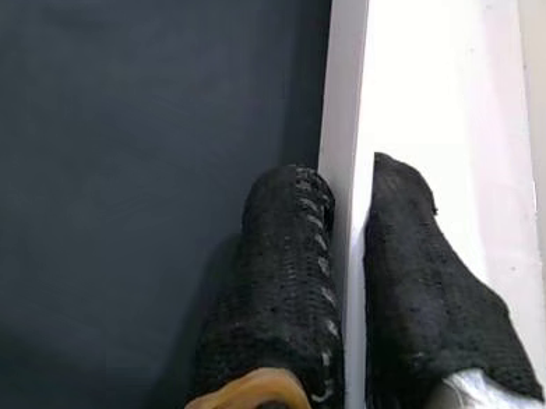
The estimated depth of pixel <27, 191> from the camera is 109 millimeters.
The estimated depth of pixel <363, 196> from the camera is 87 millimeters.
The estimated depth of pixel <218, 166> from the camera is 121 millimeters.
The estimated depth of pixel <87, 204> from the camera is 111 millimeters.
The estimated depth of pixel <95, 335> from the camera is 103 millimeters.
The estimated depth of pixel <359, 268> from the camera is 78 millimeters.
